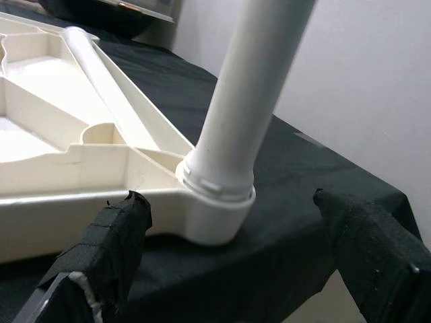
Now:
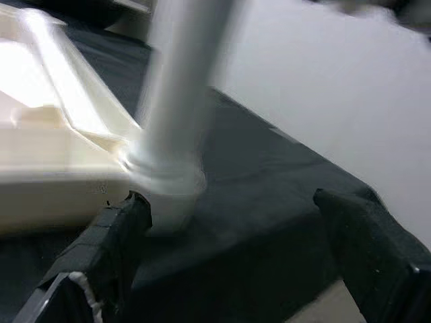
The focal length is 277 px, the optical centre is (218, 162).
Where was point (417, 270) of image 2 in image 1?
on the gripper
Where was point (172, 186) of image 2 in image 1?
[224, 195]
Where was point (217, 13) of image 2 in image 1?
[270, 44]
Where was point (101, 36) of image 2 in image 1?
[130, 47]
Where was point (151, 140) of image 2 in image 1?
[206, 154]
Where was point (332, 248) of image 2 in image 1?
on the gripper
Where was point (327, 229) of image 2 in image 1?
on the gripper
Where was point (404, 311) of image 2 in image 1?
on the gripper
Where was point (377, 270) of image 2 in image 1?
on the gripper
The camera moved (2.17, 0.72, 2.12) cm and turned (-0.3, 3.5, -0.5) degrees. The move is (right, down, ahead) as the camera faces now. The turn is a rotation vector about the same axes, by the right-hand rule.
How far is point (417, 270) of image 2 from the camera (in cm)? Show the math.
In image 1: it moves with the camera, so can't triangulate
Depth ≈ 6.0 cm
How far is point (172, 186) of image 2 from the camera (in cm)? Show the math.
In image 1: (224, 195)
Lens distortion: small
Without the rotation = (224, 195) rotated by (0.3, -3.5, 0.5) degrees = (207, 194)
Disparity in x = 207 − 172 = 35 px
Pixels from centre = 207 − 218 = -11 px
Depth = (focal length × move right − pixels from centre × move ahead) ÷ disparity = (277 × 2.17 − (-11) × 2.12) ÷ 35 = (601.09 − (-23.32)) ÷ 35 = 624.41 ÷ 35 = 17.8 cm
